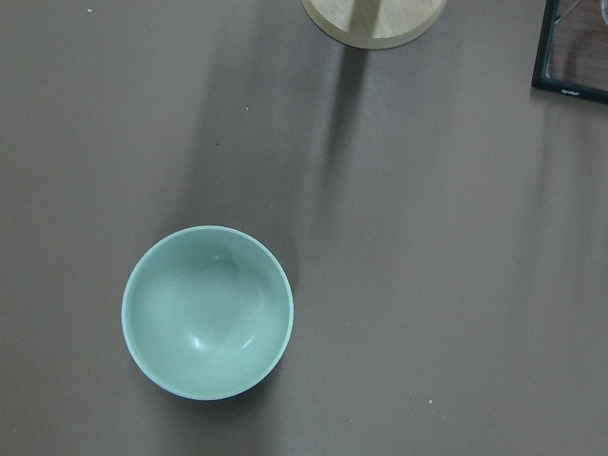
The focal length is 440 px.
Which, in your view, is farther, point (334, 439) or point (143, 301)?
point (334, 439)

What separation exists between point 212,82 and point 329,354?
11.01 inches

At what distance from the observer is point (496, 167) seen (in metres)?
0.42

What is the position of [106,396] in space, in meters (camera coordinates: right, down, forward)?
(-0.178, 0.153, 0.394)

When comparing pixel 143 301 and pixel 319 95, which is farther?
pixel 319 95

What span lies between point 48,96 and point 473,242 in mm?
426

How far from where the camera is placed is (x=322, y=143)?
16.45 inches

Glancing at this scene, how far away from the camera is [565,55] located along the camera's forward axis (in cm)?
41.9

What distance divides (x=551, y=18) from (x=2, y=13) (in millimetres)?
531

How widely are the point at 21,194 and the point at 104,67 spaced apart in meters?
0.14

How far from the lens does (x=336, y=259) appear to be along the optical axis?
1.339ft

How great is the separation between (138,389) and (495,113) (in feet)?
1.38

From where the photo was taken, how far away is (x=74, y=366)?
1.300ft

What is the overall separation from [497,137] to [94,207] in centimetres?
38.6

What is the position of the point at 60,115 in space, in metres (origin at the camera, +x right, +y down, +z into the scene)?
(-0.233, -0.106, 0.418)

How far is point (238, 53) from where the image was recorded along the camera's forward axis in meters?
0.42

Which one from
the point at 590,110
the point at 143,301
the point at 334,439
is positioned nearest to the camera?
the point at 143,301

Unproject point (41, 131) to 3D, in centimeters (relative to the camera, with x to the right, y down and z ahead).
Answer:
(-25.1, -9.0, 41.6)

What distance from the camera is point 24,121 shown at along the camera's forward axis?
1.368 ft

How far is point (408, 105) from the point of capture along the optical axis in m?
0.42

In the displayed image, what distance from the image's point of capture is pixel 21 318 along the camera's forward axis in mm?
400

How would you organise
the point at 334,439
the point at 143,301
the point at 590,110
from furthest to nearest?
the point at 590,110
the point at 334,439
the point at 143,301

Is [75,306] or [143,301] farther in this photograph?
[75,306]
